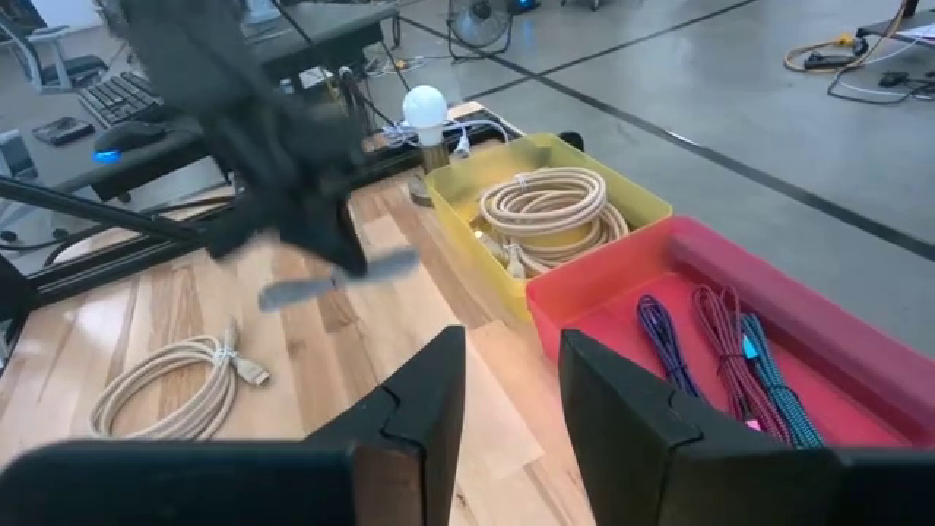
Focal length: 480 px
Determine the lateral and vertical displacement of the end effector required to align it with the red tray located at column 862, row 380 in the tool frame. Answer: 27.6 cm right; 14.4 cm down
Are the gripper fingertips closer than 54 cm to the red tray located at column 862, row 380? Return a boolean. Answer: True
